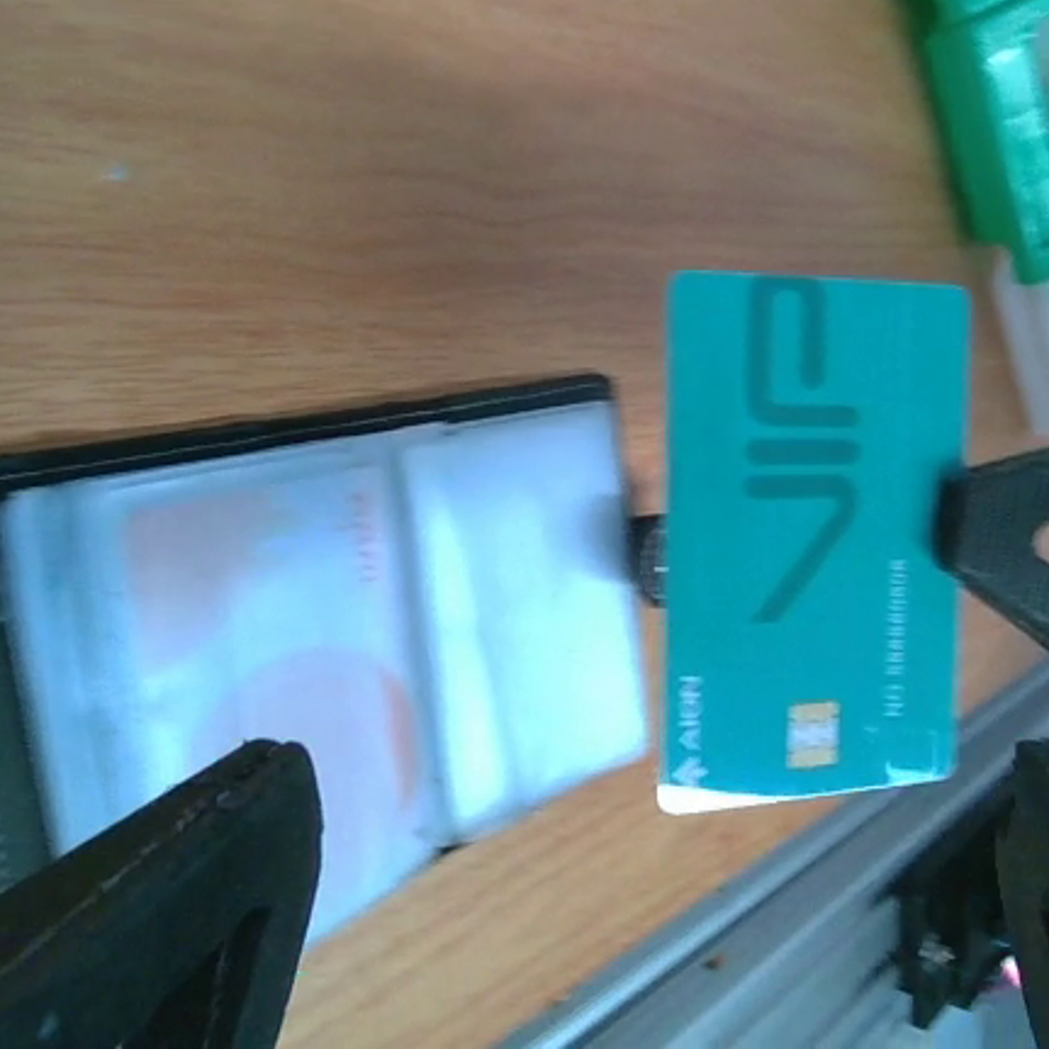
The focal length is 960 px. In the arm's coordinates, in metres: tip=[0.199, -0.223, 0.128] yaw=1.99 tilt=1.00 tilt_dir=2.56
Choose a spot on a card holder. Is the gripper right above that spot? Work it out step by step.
Card holder: at (40, 551)
Where the gripper would land: (169, 661)
Offset right in the image ≈ -0.019 m
Offset up in the image ≈ 0.018 m
Image right, in the arm's axes = (cos(yaw), sin(yaw)) = (cos(1.99), sin(1.99)) = (-0.407, 0.913)
Image up, in the arm's axes = (-sin(yaw), cos(yaw)) = (-0.913, -0.407)
Move = offset right · image right + offset up · image up = -0.019 · (-0.407, 0.913) + 0.018 · (-0.913, -0.407) = (-0.009, -0.025) m
Goal = tip + move = (0.199, -0.223) + (-0.009, -0.025) = (0.190, -0.248) m
Distance to move = √((-0.009)² + (-0.025)²) = 0.027 m
Lined up (within 0.02 m)? 0.027 ≥ 0.02, so no
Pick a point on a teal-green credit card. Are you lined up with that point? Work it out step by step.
Teal-green credit card: at (818, 390)
Where the gripper would land: (169, 661)
Offset right in the image ≈ 0.061 m
Offset up in the image ≈ 0.045 m
Image right, in the arm's axes = (cos(yaw), sin(yaw)) = (cos(1.99), sin(1.99)) = (-0.407, 0.913)
Image up, in the arm's axes = (-sin(yaw), cos(yaw)) = (-0.913, -0.407)
Move = offset right · image right + offset up · image up = 0.061 · (-0.407, 0.913) + 0.045 · (-0.913, -0.407) = (-0.066, 0.037) m
Goal = tip + move = (0.199, -0.223) + (-0.066, 0.037) = (0.133, -0.186) m
Distance to move = √((-0.066)² + 0.037²) = 0.076 m
Lined up (within 0.02 m)? 0.076 ≥ 0.02, so no
